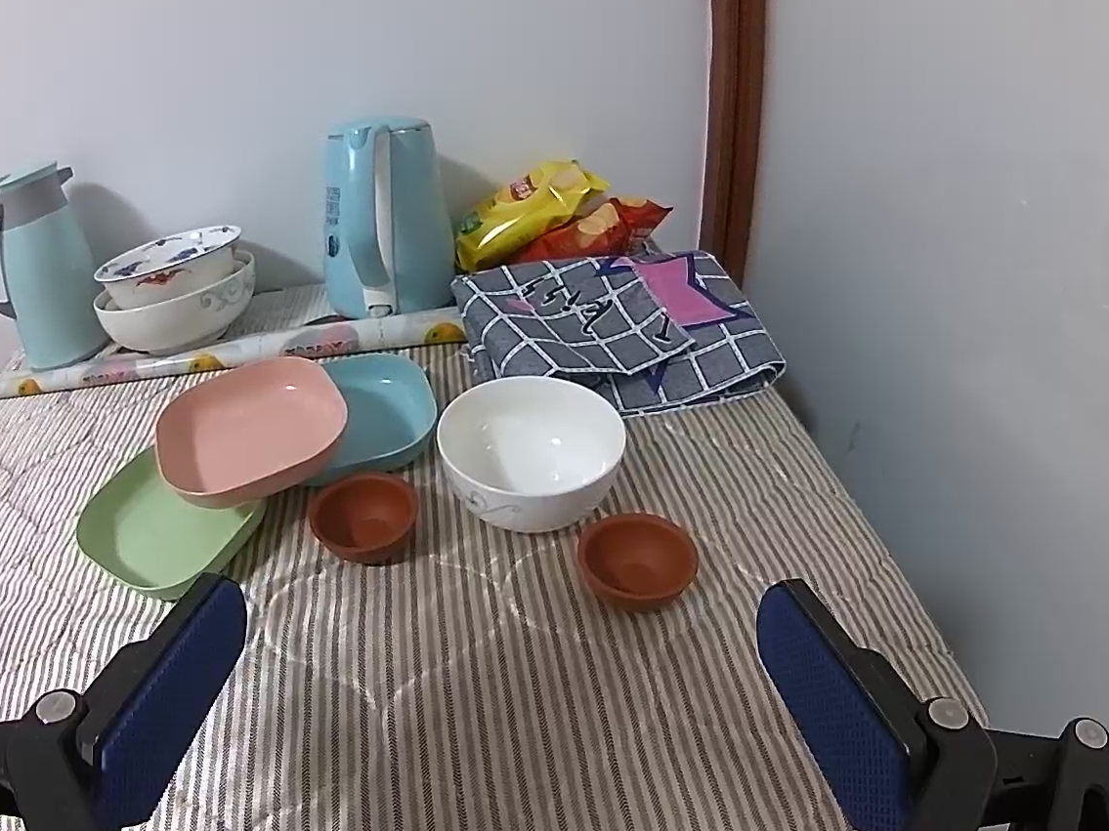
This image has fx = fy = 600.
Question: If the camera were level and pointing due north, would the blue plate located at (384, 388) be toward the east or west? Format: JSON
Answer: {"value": "west"}

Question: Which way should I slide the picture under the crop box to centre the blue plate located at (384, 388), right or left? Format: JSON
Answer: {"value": "right"}

